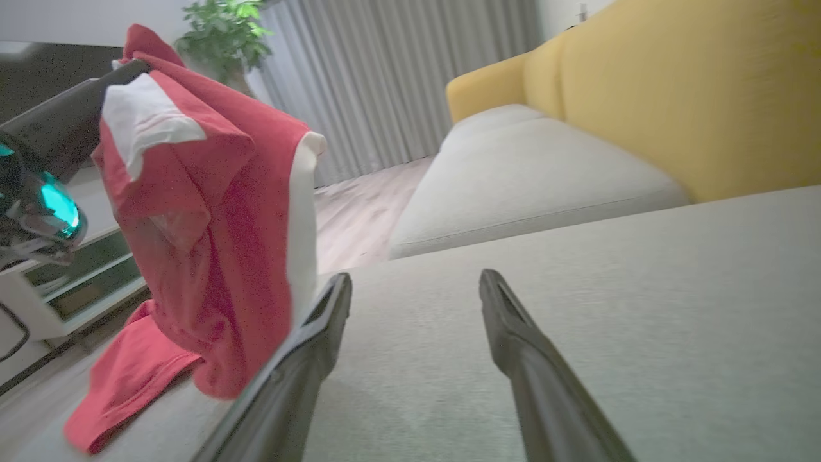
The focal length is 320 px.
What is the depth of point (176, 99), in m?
0.156
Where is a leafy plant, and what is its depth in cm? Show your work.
Location: (222, 29)
Opposite edges: (189, 27), (270, 52)
Size in pixels = √((270 - 189)² + (52 - 27)²) = 85 px
Real size ≈ 72.4 cm
Distance from the camera = focal length × real size / size in pixels = 320 × 72.4 / 85 = 272.6 cm
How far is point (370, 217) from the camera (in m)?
2.148
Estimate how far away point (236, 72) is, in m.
2.985
